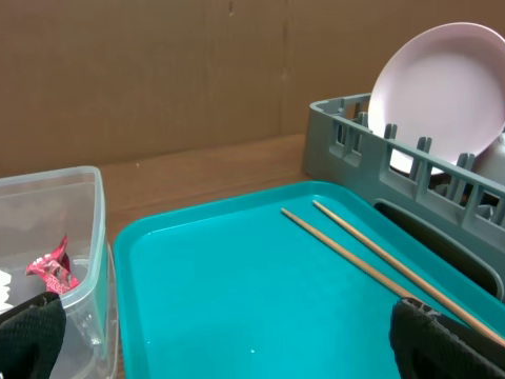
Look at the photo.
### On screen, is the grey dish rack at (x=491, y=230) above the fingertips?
yes

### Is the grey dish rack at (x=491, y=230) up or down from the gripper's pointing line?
down

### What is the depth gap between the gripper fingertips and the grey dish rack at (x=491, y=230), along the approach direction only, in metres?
0.176 metres

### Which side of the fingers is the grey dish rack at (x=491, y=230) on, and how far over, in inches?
right: 8.9 inches

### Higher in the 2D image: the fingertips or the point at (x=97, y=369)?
the fingertips

